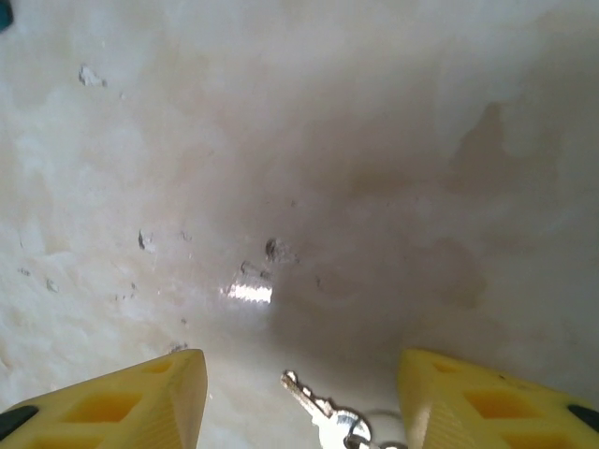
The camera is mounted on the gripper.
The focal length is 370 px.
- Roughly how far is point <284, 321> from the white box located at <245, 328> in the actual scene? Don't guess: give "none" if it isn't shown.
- none
- How far does point <582, 30> lie from the point of view of this shot?
- 2.6 inches.
- Point to the key, then give the depth in inches. Don't guess: give "none" if it isn't shown.
- <318, 410>, 4.1 inches
- For the log: distance between point <182, 361> and point <537, 403>?
- 2.8 inches.
